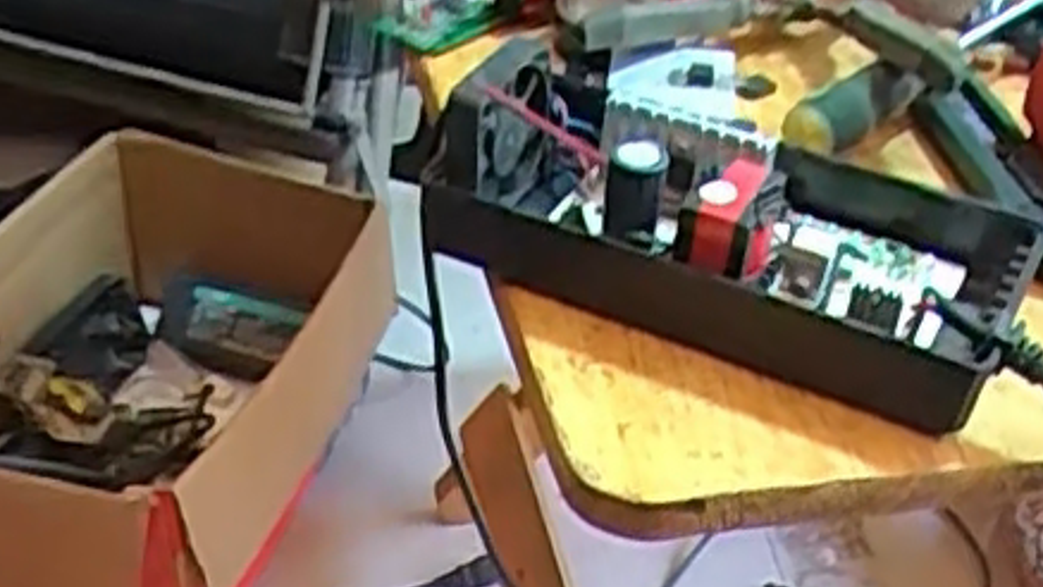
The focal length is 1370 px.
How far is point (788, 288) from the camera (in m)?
0.411
